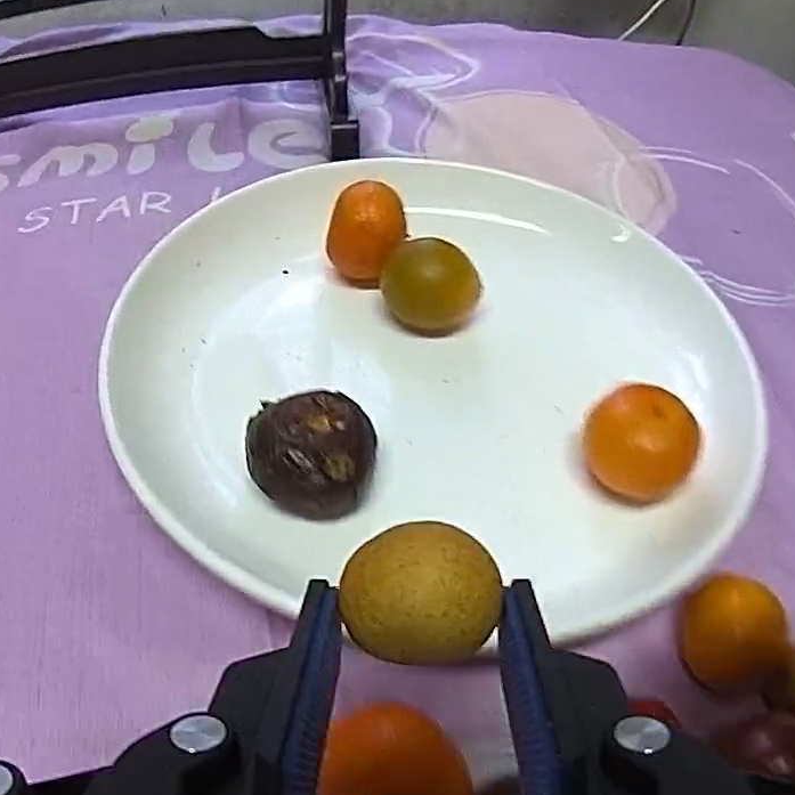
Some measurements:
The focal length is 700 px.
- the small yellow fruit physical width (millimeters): 27
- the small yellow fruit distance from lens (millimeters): 110
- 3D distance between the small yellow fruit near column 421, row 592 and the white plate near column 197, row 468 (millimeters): 149
